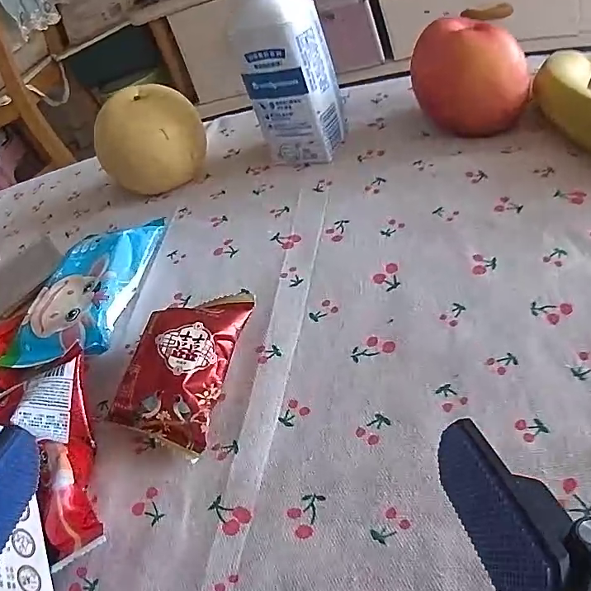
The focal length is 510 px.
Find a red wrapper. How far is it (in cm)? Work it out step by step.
Location: (172, 380)
Opposite edges: (156, 435), (199, 304)
Size in pixels = sqrt((199 - 156)**2 + (435 - 304)**2) = 138 px
True size ~ 6.0 cm
Distance from the camera = focal length * true size / size in pixels = 510 * 6.0 / 138 = 22.2 cm
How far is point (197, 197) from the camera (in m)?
0.34
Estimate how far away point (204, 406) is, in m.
0.20
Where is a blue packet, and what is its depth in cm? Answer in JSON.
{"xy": [85, 295], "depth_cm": 26.7}
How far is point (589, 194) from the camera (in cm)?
21.0
